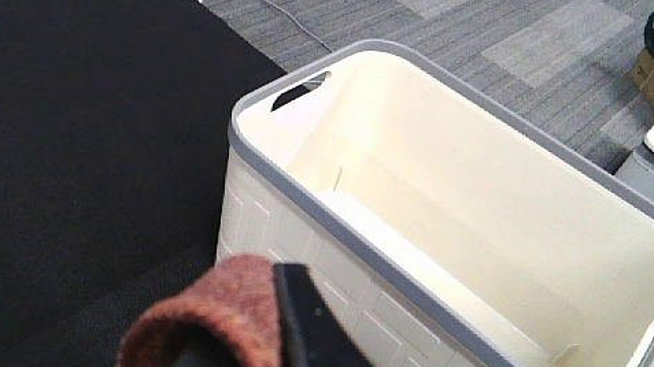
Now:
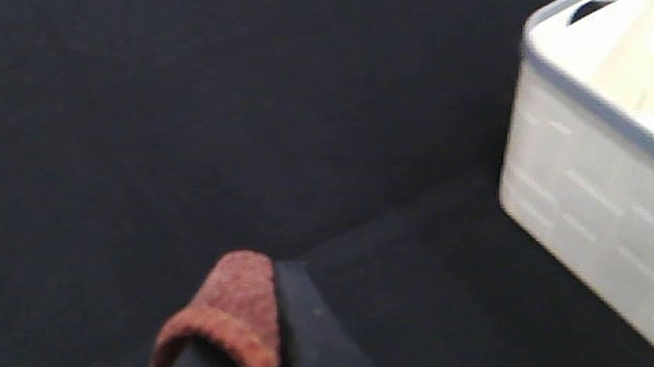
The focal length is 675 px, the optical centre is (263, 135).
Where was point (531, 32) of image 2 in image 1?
[236, 118]
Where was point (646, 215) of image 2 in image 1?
[333, 289]
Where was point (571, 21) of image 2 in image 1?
[273, 107]
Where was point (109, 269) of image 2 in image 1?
out of view
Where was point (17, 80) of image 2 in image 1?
out of view
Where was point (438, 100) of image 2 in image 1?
[161, 177]
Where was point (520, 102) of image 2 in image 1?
[228, 182]
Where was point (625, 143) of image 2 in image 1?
[314, 223]
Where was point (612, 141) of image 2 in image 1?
[303, 221]
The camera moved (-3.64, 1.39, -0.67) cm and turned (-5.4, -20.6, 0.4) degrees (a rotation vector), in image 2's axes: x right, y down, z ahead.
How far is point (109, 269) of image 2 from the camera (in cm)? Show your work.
In image 1: out of view, so can't triangulate
Depth by eye ≈ 65.4 cm
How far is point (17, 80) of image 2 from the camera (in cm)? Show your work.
In image 1: out of view, so can't triangulate
Depth by eye ≈ 84.7 cm
